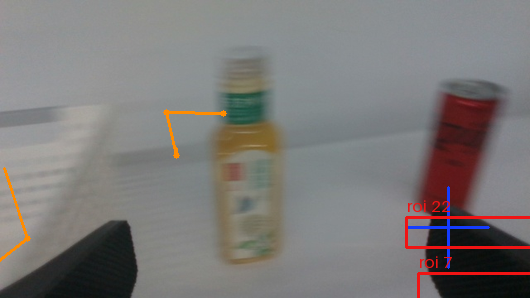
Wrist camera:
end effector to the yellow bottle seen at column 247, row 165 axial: 183 millimeters
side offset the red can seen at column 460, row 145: 183 millimeters right
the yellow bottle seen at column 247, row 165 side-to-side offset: 19 millimeters left
